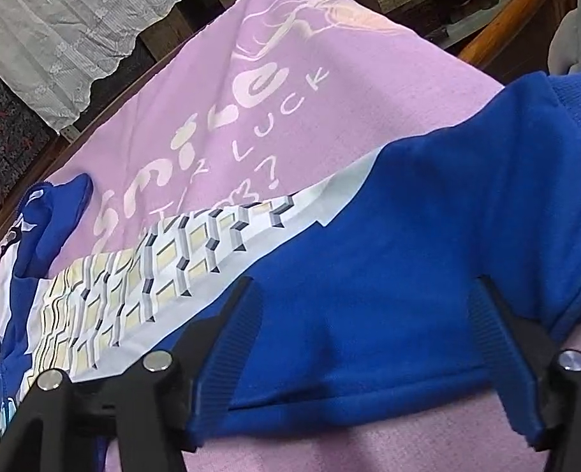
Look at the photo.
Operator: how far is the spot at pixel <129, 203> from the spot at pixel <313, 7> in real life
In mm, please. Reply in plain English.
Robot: ~241 mm
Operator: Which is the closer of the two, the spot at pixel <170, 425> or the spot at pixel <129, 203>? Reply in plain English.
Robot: Pretty sure it's the spot at pixel <170, 425>.
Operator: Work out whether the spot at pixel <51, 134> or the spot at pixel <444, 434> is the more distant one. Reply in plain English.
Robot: the spot at pixel <51, 134>
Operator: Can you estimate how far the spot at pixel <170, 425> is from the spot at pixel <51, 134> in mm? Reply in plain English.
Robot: Roughly 1646 mm in a straight line.
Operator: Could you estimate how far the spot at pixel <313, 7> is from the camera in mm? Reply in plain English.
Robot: Somewhere near 321 mm.
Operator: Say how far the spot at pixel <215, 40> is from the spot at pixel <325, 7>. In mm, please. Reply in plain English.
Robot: Roughly 197 mm in a straight line.
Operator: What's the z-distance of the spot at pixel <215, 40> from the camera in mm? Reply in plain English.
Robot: 448 mm, roughly.
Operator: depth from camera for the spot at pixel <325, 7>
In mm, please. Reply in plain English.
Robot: Maybe 304 mm.
